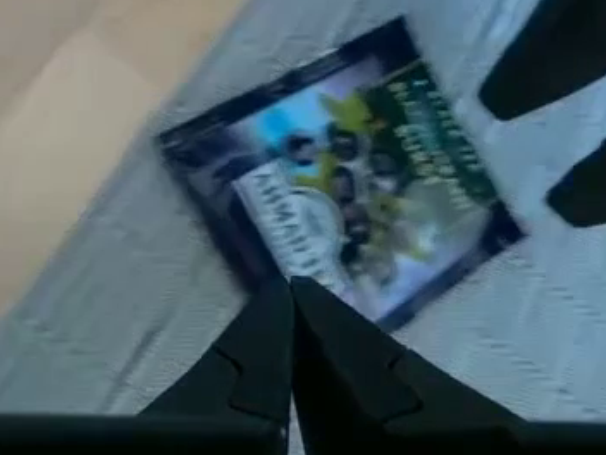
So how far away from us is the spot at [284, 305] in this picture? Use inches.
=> 3.6
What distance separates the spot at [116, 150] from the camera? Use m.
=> 0.113
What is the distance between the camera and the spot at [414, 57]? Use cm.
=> 15.1
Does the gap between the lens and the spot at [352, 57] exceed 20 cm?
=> no
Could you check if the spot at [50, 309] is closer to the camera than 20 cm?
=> yes
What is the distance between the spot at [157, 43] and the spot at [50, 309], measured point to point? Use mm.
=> 63
